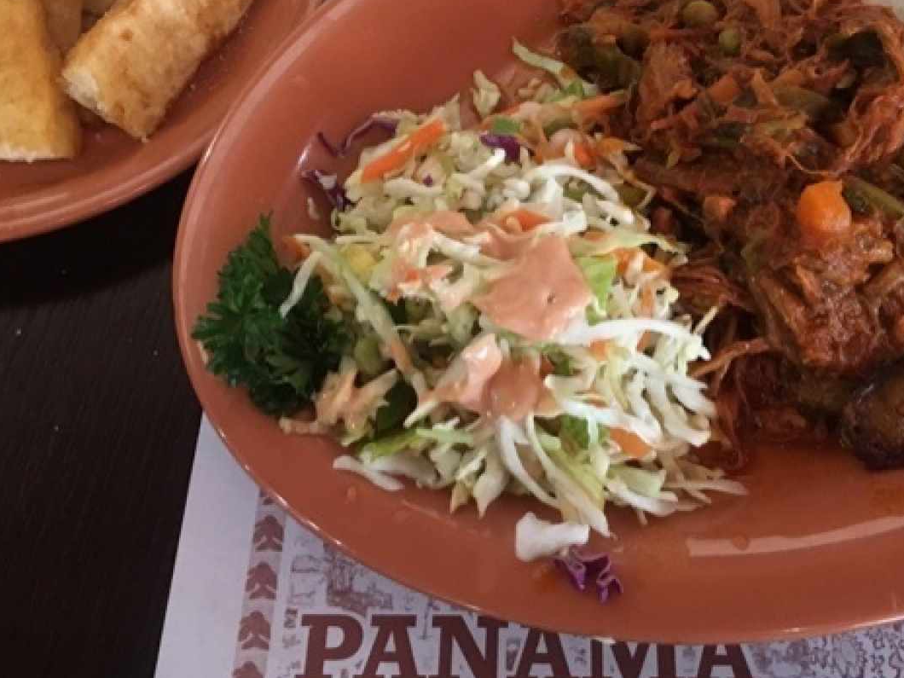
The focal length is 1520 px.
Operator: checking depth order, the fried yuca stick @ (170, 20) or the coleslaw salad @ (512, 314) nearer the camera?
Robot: The coleslaw salad
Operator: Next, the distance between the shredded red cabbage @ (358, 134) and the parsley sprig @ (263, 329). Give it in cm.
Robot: 8.6 cm
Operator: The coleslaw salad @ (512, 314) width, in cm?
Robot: 11.5 cm
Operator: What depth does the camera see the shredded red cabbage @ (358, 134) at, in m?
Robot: 0.454 m
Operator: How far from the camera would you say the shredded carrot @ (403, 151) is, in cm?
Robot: 44.1 cm
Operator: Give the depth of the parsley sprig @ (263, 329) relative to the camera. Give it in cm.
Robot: 38.7 cm
